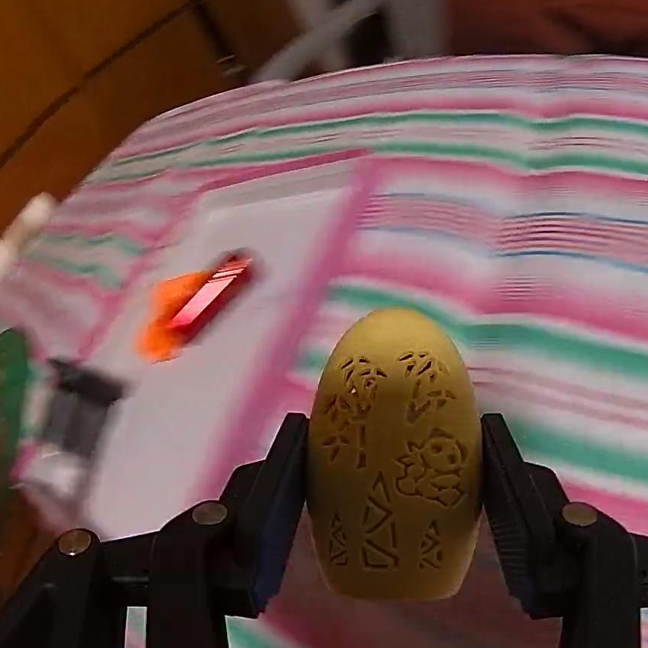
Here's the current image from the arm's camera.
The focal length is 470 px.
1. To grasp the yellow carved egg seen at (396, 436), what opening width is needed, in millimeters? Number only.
39
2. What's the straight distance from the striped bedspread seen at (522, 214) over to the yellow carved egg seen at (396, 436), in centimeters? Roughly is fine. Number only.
20
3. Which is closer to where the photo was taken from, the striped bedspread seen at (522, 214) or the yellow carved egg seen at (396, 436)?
yellow carved egg
